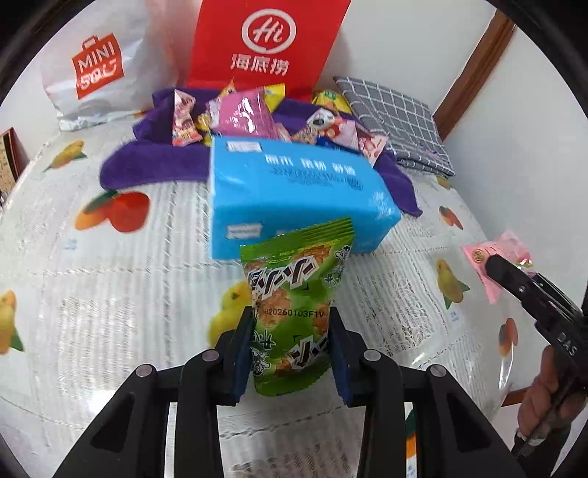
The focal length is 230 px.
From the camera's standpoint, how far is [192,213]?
0.183 meters

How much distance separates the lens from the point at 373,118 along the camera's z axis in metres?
0.352

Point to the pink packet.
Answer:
[506, 249]

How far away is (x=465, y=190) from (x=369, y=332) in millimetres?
636

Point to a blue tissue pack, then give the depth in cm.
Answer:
(294, 191), 14.3 cm

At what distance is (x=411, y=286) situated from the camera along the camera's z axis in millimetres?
208

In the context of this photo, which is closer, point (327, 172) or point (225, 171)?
point (225, 171)

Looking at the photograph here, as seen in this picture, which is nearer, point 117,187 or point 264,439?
point 264,439

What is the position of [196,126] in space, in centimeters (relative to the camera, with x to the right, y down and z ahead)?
(-12.5, -17.2, 24.9)

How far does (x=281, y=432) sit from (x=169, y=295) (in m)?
0.117

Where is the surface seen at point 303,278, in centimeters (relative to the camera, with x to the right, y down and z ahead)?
(0.6, 1.0, 9.7)

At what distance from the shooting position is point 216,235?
143mm

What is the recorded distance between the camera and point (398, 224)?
0.855ft

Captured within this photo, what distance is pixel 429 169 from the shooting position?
1.357 ft

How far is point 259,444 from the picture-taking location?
0.331 ft

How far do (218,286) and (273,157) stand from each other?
10.2 centimetres

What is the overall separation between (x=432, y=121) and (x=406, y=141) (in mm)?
233

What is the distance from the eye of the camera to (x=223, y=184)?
13.1 cm

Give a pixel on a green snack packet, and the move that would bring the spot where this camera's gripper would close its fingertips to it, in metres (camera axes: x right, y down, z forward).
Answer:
(296, 302), offset (0.003, -0.015, -0.034)

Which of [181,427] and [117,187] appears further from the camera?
[117,187]
